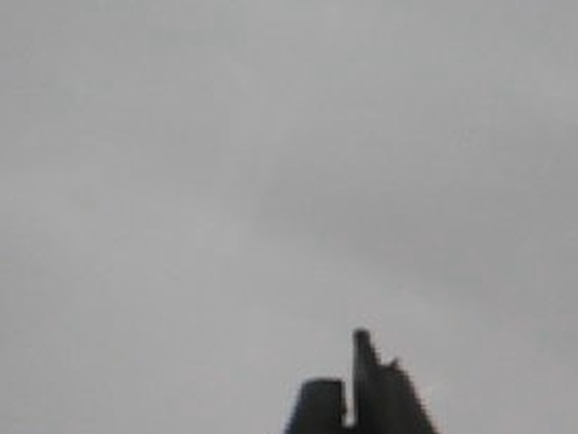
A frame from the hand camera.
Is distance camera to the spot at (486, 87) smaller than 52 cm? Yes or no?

yes

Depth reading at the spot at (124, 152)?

35.6 cm

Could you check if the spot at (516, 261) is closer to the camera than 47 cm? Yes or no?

yes

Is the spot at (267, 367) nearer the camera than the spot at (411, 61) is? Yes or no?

no

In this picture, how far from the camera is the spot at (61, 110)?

36.0 cm

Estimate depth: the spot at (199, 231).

35.5 cm

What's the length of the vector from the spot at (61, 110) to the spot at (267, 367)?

11.4 cm

